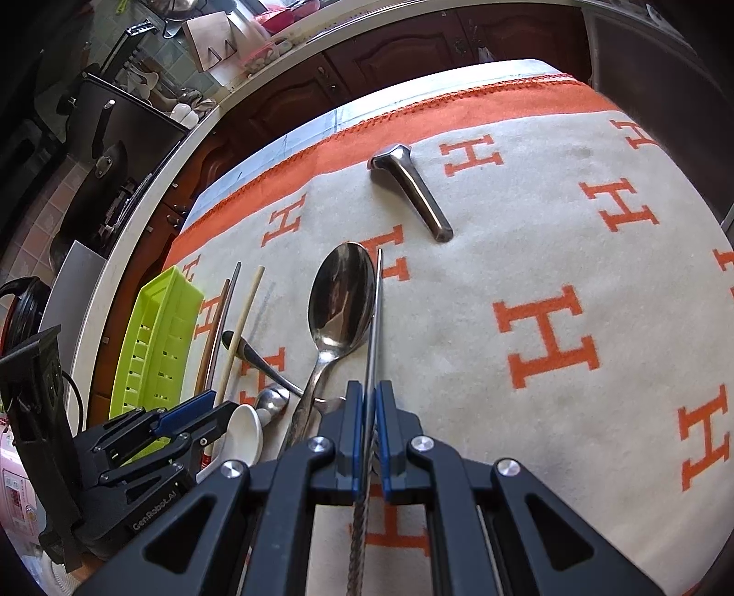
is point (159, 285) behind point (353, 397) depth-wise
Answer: yes
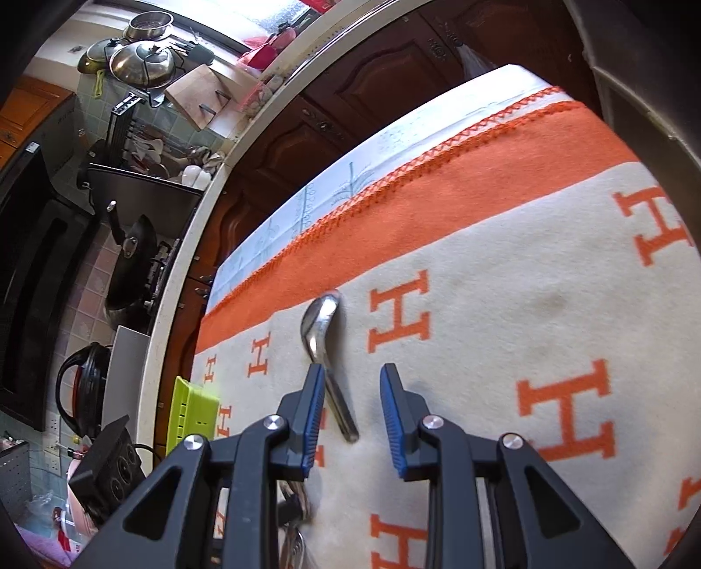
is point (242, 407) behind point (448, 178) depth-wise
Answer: yes
